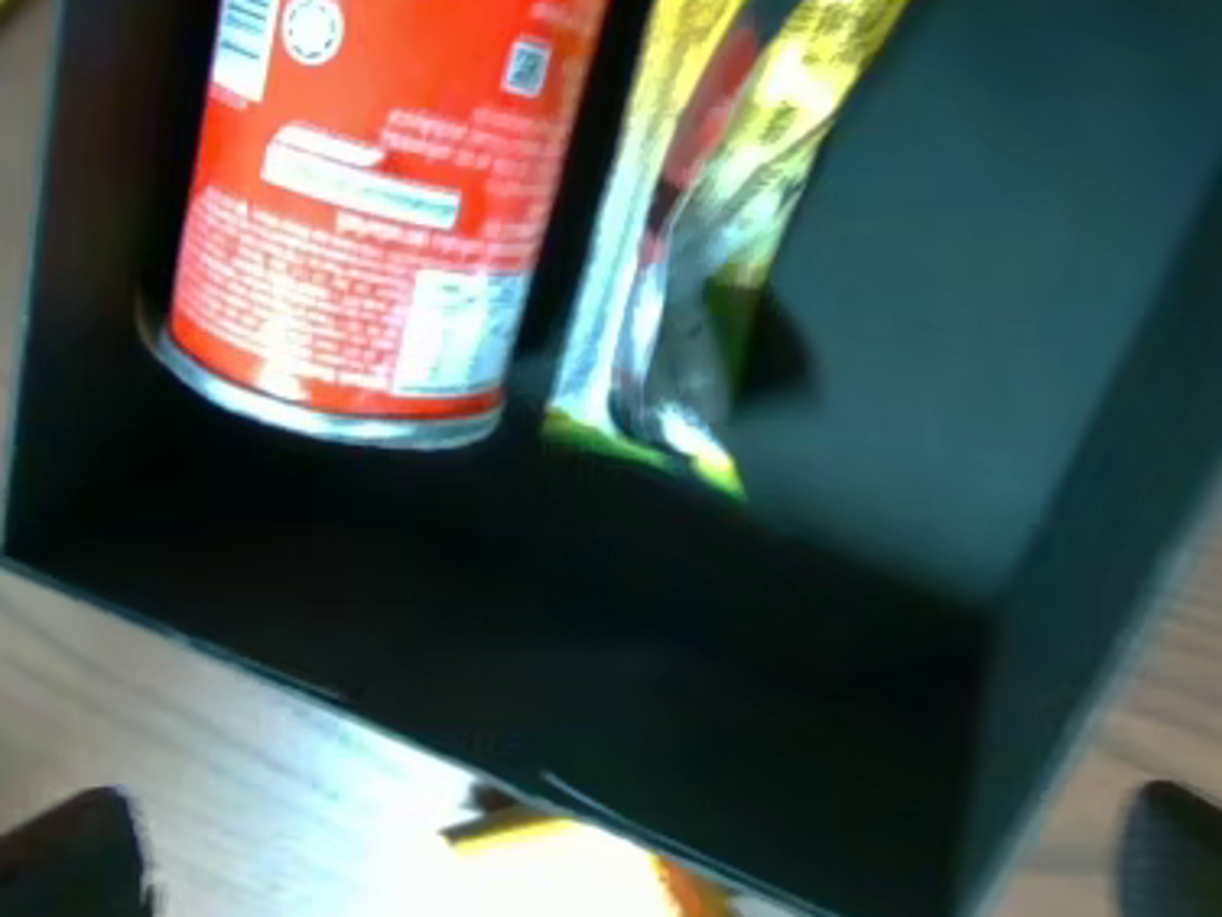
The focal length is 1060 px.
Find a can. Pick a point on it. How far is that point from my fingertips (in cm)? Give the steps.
Where the fingertips would meet: at (611, 867), depth ≈ 9.5 cm
Can: at (411, 8), depth ≈ 16.6 cm
Ahead = object depth - fingertip depth = 16.6 - 9.5 = 7.1 cm
Right of the fingertips ≈ -3.2 cm
Down from the fingertips ≈ -10.9 cm
Straight-line distance = √(ahead² + right² + down²) = √(7.1² + (-3.2)² + (-10.9)²) = 13.4 cm
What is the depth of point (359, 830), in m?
0.307
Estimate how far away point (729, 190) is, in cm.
19.6
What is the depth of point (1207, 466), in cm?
15.0
